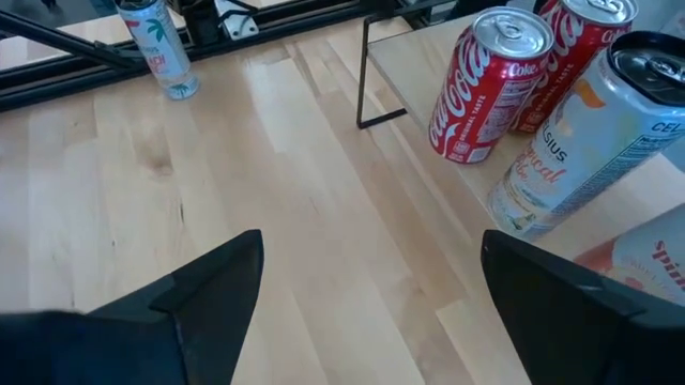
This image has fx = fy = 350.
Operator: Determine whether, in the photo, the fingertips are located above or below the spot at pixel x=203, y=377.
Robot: The fingertips appear above the spot at pixel x=203, y=377 in the photo.
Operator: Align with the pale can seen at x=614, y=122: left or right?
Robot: Easy: right.
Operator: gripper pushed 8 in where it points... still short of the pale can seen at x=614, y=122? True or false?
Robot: False
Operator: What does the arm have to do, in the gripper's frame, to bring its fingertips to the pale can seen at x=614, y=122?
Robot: Move the gripper 5.1 in to the right, 1.1 in up and 3.3 in forward.
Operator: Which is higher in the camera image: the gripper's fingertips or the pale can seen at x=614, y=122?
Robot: In the camera image, the pale can seen at x=614, y=122 appears higher than the gripper's fingertips.
